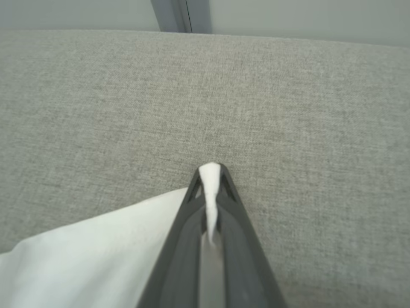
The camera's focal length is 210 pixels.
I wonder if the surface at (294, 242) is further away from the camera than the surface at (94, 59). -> No
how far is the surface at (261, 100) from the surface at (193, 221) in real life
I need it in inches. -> 3.2
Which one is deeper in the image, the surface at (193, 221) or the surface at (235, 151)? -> surface at (235, 151)
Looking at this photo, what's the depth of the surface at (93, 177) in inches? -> 4.2
